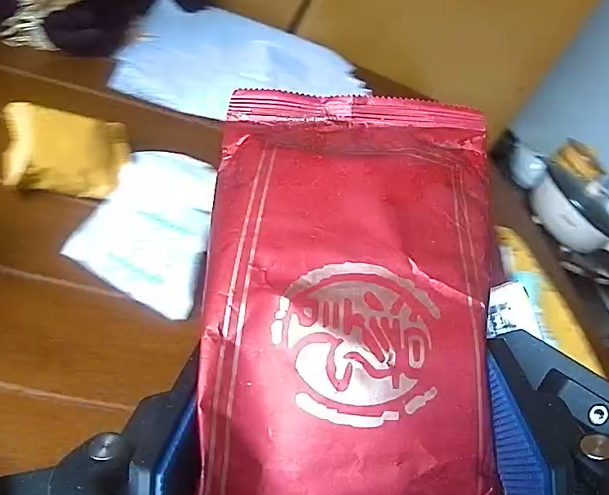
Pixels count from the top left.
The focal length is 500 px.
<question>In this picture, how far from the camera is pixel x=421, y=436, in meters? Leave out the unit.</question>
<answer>0.097</answer>
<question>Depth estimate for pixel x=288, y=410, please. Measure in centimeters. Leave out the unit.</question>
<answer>9.8</answer>
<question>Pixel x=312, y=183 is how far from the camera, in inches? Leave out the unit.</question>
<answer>5.3</answer>
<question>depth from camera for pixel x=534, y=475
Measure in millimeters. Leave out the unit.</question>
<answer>73</answer>
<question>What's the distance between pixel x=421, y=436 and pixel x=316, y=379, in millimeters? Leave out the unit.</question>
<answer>25</answer>
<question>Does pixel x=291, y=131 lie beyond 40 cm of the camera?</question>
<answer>No.</answer>
